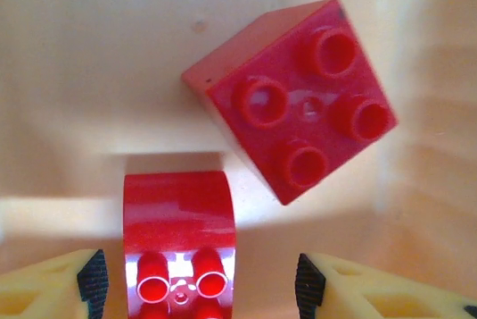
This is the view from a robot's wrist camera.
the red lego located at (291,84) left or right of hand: right
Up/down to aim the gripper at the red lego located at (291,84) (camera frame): up
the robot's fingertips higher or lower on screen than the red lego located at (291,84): lower
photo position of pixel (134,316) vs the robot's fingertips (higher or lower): lower
